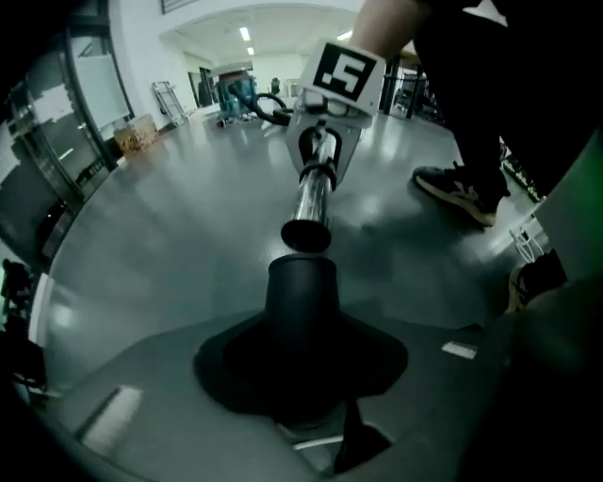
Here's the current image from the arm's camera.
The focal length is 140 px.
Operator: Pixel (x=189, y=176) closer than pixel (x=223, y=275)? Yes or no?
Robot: No.
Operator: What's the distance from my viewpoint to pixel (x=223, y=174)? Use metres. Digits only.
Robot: 0.383
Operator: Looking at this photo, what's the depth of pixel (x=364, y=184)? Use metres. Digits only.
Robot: 0.328
